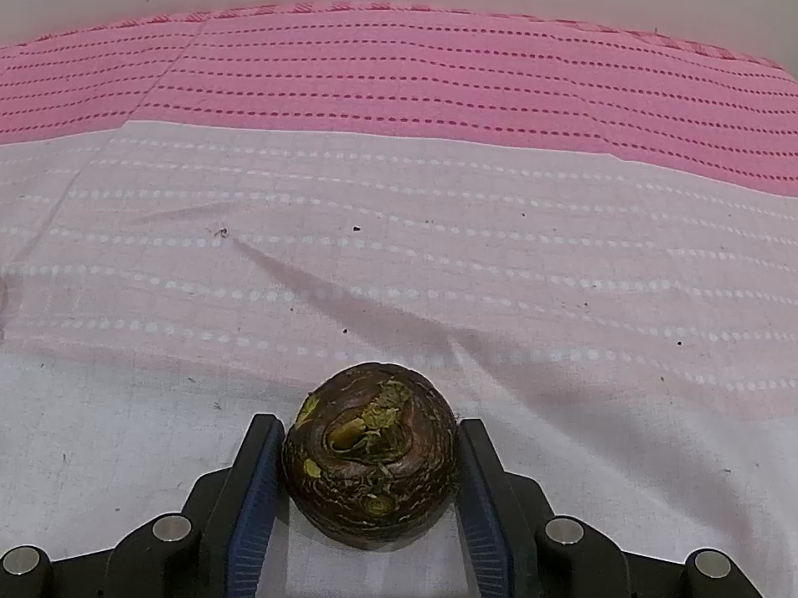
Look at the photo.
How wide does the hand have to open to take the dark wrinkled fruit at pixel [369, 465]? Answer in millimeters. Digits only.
35
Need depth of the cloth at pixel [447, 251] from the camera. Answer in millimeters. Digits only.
163
